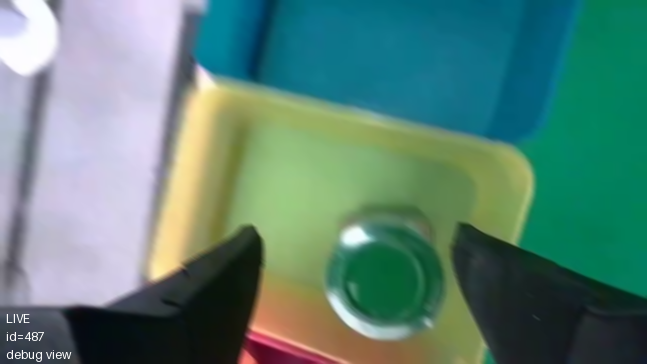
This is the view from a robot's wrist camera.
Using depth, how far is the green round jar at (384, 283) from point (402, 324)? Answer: Close to 0.6 in.
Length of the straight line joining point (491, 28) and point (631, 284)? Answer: 7.1 in
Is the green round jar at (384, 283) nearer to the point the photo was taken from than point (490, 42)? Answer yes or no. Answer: yes
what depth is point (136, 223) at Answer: It's about 10.8 in away.
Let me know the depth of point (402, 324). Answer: 4.6 in from the camera.
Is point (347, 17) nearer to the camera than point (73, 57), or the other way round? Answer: Point (347, 17), I think.
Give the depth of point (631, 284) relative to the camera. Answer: 7.8 in.
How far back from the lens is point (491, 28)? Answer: 8.4 in from the camera.
